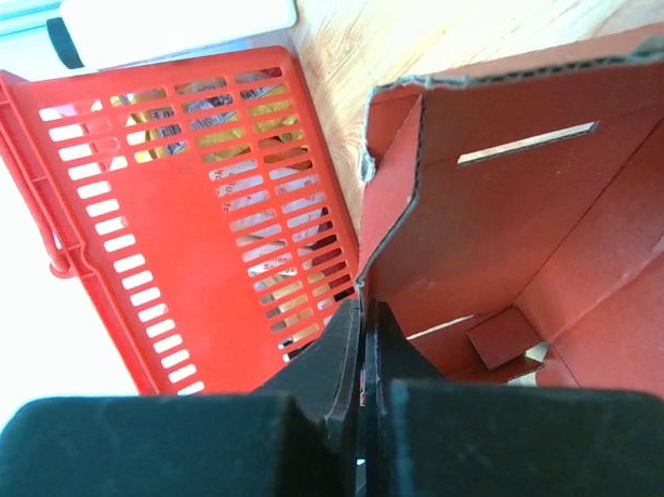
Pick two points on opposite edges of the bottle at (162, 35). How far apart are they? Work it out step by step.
Physical span ≈ 14.5 cm
Edge pixels: (50, 35), (254, 35)
Span in pixels = 254 - 50 = 204 px
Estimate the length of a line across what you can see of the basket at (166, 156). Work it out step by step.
Physical span ≈ 24.4 cm
Edge pixels: (49, 253), (330, 160)
Span in pixels = √((330 - 49)² + (253 - 160)²) = 296 px
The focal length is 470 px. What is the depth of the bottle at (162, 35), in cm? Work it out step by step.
Distance from the camera = focal length · physical span / span in pixels = 470 · 14.5 / 204 = 33.4 cm
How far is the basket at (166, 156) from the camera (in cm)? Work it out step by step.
Distance from the camera = focal length · physical span / span in pixels = 470 · 24.4 / 296 = 38.7 cm
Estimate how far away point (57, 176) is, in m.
0.349
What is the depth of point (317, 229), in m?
0.450
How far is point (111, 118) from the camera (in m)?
0.361
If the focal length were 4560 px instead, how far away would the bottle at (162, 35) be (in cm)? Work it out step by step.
Distance from the camera = focal length · physical span / span in pixels = 4560 · 14.5 / 204 = 324.1 cm
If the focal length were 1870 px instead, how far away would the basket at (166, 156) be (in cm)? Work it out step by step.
Distance from the camera = focal length · physical span / span in pixels = 1870 · 24.4 / 296 = 154.1 cm
